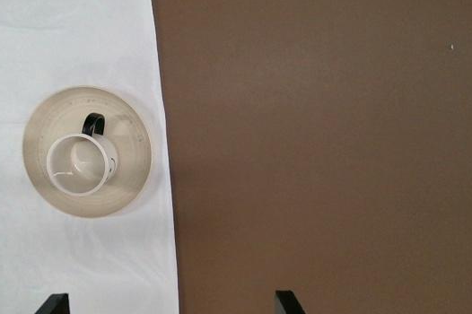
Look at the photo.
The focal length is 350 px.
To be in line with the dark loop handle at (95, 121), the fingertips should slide 5.6 inches left.
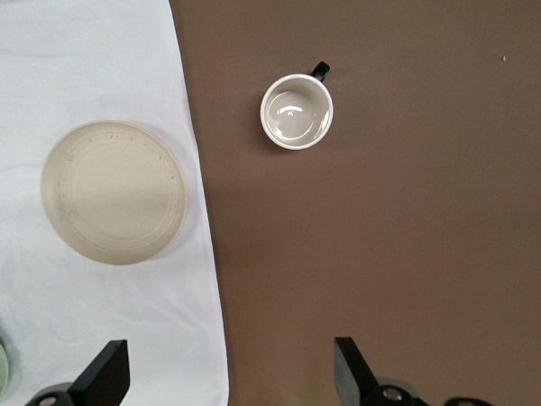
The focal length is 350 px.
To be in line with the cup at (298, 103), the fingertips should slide 3.2 inches right.
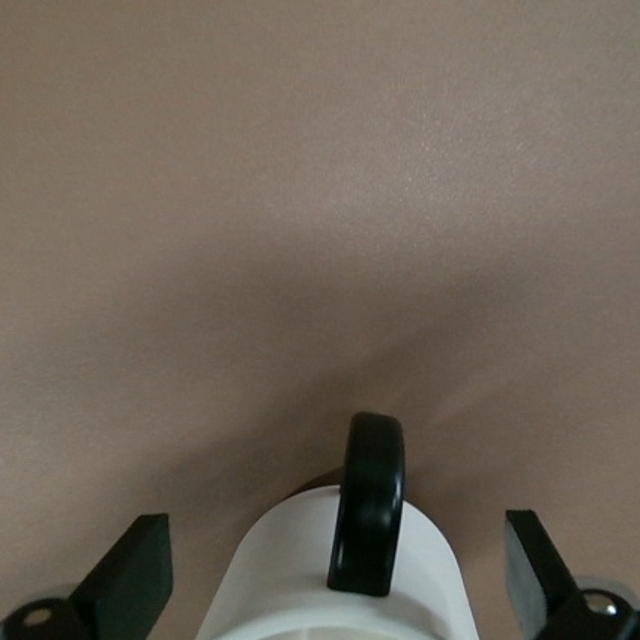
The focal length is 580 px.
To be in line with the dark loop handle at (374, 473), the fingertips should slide 0.4 inches right.
